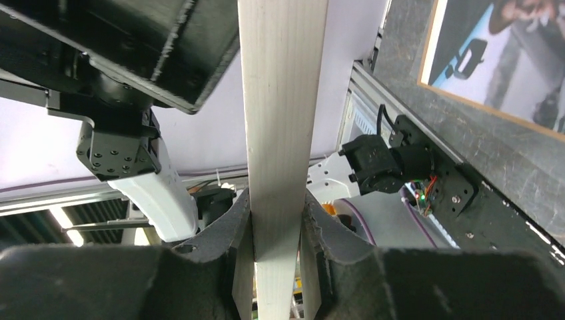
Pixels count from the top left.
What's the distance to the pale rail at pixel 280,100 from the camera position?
0.080 meters
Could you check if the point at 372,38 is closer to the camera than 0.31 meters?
No
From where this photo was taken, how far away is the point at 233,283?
0.071 meters
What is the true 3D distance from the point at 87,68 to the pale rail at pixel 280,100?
0.202 meters
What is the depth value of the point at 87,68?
0.212 meters
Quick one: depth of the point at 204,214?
0.470 meters
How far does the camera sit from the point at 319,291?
0.071 meters
